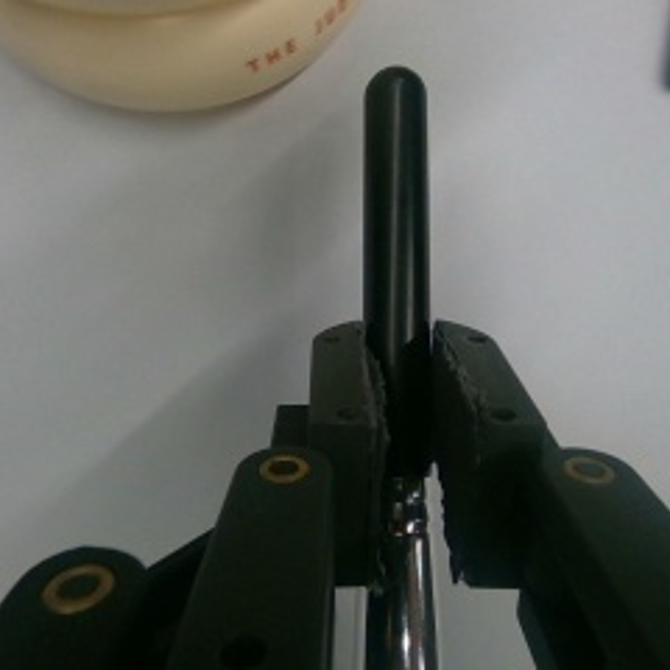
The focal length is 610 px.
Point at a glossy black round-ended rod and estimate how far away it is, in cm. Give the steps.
Position in the image: (397, 118)
Edge pixels: (396, 68), (396, 473)
Size in the image = 473 - 68 = 405 px
Physical size ≈ 6.1 cm
Depth = focal length · physical size / size in the image = 610 · 6.1 / 405 = 9.2 cm
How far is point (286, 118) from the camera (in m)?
0.151
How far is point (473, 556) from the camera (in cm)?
7.5
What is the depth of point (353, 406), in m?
0.074
